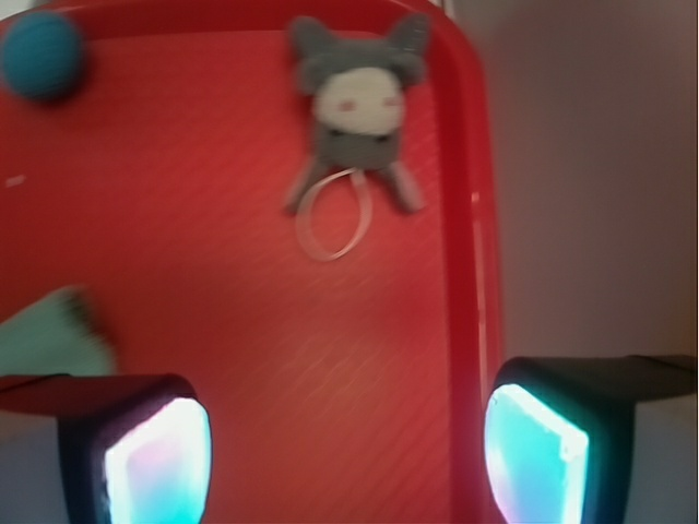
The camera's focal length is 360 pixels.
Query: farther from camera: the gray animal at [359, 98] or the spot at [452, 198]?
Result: spot at [452, 198]
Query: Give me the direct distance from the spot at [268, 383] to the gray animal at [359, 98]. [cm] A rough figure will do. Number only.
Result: 13
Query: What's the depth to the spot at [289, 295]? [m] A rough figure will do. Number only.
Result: 0.17
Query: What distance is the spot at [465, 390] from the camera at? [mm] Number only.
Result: 168
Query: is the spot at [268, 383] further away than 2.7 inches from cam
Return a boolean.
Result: True
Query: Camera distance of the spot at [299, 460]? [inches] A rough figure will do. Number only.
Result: 6
